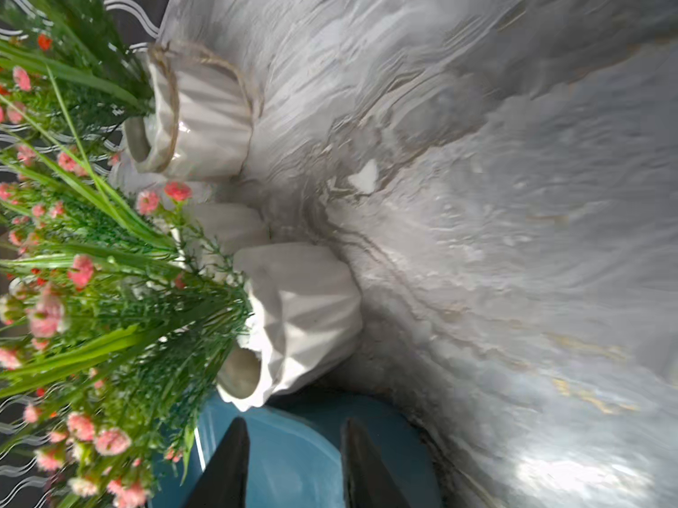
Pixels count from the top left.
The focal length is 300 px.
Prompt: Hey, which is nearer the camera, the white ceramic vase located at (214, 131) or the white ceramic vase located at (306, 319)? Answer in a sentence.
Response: The white ceramic vase located at (306, 319) is closest.

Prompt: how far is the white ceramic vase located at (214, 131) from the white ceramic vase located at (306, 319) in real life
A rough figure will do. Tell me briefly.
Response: approx 16 centimetres

